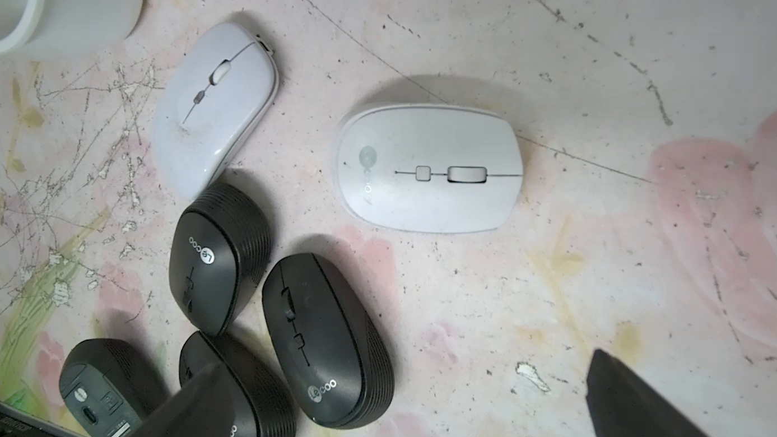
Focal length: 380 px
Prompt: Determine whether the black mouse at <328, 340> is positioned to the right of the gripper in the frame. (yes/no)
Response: No.

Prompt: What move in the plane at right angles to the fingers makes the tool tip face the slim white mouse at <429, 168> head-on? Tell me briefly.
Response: Go 0.9 cm to the right and 1.3 cm up.

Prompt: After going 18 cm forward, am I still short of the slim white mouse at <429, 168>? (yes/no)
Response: No.

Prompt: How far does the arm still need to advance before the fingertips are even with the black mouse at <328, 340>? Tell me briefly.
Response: 7.8 cm more.

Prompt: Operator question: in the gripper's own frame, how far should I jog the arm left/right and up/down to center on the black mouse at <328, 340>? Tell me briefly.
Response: Go 4.2 cm to the left and 7.8 cm down.

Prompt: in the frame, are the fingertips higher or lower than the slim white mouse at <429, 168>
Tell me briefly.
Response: The fingertips are lower in the frame.

